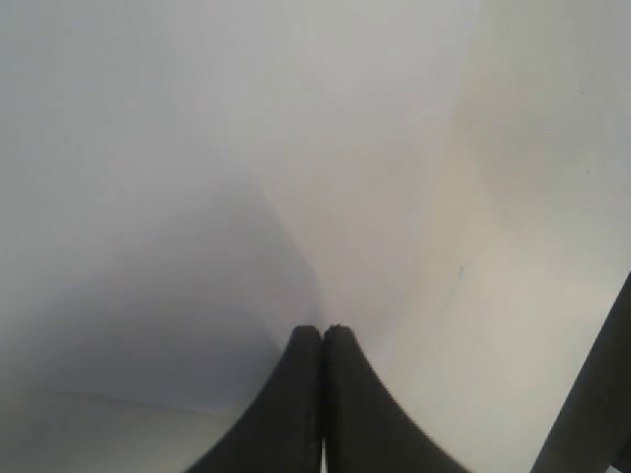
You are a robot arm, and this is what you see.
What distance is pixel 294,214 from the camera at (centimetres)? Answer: 12cm
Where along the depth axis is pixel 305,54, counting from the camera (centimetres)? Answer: 12cm
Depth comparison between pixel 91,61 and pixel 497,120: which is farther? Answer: pixel 497,120
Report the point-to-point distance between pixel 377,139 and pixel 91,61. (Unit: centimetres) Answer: 7cm
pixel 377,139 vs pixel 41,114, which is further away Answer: pixel 377,139
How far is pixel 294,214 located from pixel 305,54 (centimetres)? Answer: 4cm
